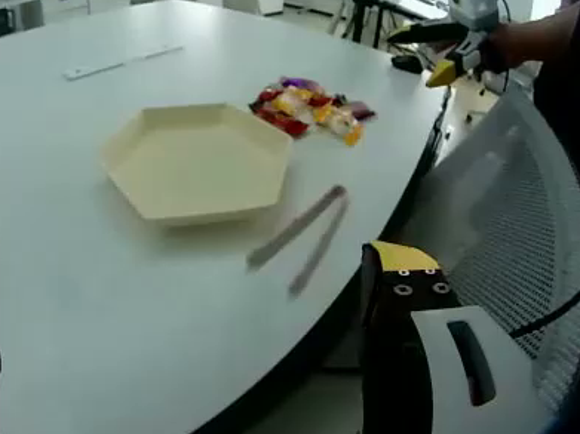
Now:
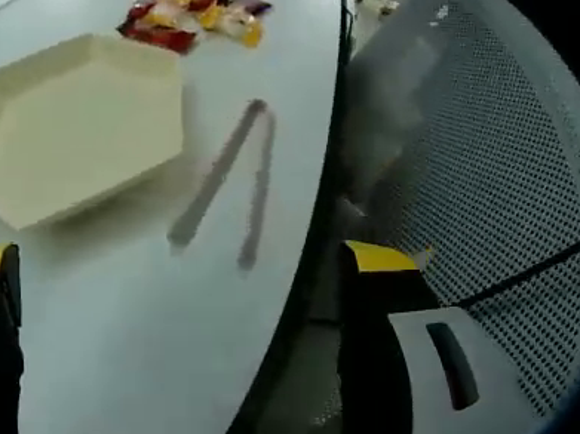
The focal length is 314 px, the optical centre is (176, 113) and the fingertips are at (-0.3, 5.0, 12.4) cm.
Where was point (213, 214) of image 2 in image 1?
[283, 253]
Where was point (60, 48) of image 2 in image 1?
[200, 107]
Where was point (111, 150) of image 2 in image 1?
[224, 191]
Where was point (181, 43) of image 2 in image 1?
[296, 130]
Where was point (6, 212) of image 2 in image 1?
[140, 206]
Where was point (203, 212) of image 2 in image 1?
[277, 251]
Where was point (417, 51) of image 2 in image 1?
[484, 163]
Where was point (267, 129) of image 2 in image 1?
[340, 208]
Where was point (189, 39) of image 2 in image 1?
[302, 128]
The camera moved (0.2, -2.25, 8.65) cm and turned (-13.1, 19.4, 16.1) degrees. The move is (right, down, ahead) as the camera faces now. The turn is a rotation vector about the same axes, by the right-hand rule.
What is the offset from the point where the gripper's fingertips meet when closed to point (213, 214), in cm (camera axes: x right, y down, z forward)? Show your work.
In image 1: (283, 253)
Lens distortion: too large to triangulate
Estimated depth ≈ 20.2 cm
Right of the camera ≈ 2.4 cm
Down from the camera ≈ 6.7 cm
Offset = (right, down, depth) − fingertips = (2.4, 6.7, 20.2) − (-0.3, 5.0, 12.4) = (2.7, 1.7, 7.8) cm
Is that point where the fingertips would close? no
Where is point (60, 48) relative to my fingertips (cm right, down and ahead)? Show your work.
In image 1: (200, 107)
Lens distortion: too large to triangulate
Estimated depth ≈ 31.2 cm
Right of the camera ≈ -12.4 cm
Down from the camera ≈ -7.0 cm
Offset = (right, down, depth) − fingertips = (-12.4, -7.0, 31.2) − (-0.3, 5.0, 12.4) = (-12.1, -12.0, 18.8) cm
Is that point where the fingertips would close? no
